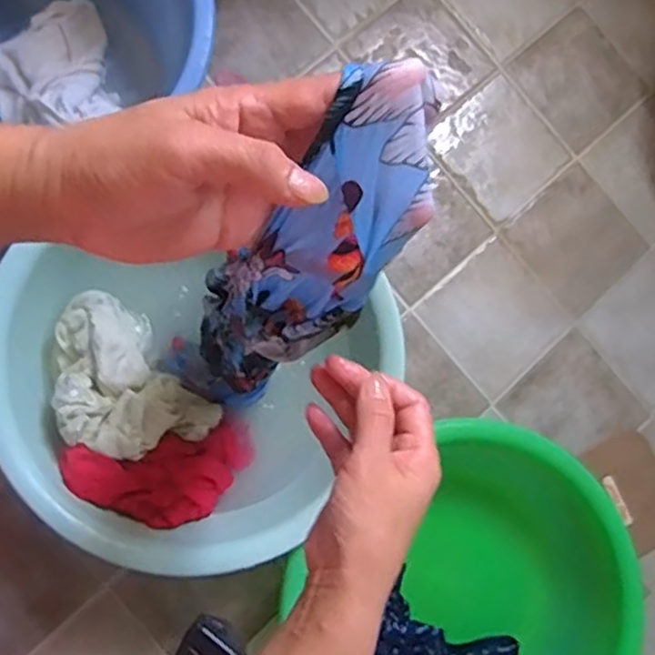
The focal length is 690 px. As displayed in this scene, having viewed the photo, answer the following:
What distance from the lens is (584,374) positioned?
85.1 centimetres

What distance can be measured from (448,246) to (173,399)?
382mm

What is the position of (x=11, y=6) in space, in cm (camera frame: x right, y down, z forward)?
(-36.7, -37.2, 80.5)

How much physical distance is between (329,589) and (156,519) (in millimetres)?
347

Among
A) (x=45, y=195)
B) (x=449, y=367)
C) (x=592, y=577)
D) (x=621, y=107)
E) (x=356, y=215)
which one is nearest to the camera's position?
(x=45, y=195)

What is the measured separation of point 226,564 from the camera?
0.63m

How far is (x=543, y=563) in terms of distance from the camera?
2.402 ft

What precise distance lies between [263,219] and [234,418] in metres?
0.43

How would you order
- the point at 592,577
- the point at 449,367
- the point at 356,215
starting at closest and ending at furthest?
the point at 356,215
the point at 592,577
the point at 449,367

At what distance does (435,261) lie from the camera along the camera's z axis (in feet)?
2.77

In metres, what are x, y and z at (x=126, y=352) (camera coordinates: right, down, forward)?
(-0.193, 0.024, 0.666)

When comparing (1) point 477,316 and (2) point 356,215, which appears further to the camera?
(1) point 477,316

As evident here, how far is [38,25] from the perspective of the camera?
0.76m

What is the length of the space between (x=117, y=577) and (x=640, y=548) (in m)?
0.61

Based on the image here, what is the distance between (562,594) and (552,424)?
19.7 centimetres

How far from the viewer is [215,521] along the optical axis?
2.248 feet

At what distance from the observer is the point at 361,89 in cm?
28.5

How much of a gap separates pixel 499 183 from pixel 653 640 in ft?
1.93

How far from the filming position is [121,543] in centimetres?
62.8

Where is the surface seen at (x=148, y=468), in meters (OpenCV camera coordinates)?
(-0.168, 0.132, 0.654)

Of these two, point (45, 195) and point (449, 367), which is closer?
point (45, 195)

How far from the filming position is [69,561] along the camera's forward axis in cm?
73.0

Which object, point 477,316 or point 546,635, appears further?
point 477,316
